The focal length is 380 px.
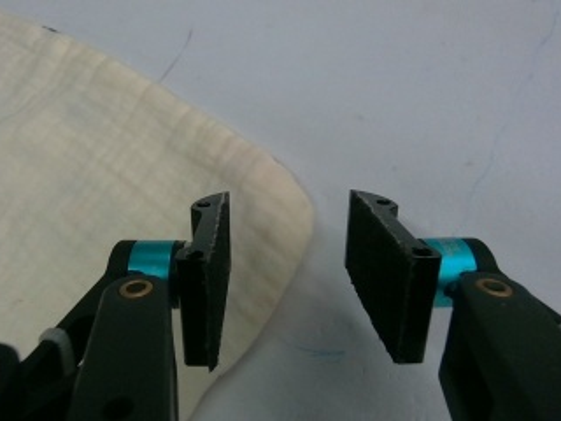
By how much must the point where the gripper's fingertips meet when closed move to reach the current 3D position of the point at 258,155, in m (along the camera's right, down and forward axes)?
(-0.008, -0.027, 0.027)

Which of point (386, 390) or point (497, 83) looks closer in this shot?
point (386, 390)

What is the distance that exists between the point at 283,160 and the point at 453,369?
0.09 meters

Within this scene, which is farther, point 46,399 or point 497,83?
point 497,83

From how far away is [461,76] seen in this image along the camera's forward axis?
0.14 meters

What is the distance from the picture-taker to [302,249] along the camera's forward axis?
0.12 meters

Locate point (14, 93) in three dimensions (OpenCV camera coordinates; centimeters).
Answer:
(-12.6, -5.5, 17.0)

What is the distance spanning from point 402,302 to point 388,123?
8.3cm

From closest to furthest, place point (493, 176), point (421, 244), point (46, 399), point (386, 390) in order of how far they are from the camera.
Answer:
point (46, 399)
point (421, 244)
point (386, 390)
point (493, 176)

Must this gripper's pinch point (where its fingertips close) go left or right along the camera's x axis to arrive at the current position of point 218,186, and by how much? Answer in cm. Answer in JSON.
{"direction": "left", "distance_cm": 2.2}

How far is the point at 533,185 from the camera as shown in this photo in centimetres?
12.4

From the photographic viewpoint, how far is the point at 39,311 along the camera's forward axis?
12.4 centimetres

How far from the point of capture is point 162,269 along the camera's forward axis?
75 mm

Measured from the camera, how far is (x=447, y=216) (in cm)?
12.3

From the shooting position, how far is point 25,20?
192mm

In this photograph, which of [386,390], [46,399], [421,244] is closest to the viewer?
[46,399]

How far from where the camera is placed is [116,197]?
14.0cm

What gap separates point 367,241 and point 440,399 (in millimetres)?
50

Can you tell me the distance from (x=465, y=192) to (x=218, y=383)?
0.316 feet

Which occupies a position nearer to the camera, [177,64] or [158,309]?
[158,309]

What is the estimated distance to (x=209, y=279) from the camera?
7.2 cm

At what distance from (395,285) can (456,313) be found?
11 millimetres

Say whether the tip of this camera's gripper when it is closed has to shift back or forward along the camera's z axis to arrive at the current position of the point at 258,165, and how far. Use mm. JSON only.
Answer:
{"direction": "forward", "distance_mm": 25}

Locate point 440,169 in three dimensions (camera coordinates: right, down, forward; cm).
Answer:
(5.2, -1.4, 13.0)

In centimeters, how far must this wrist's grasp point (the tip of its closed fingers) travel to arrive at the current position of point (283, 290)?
1.9

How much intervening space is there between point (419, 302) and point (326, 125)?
85 millimetres

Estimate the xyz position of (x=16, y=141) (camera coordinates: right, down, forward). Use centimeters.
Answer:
(-11.6, -3.0, 15.7)
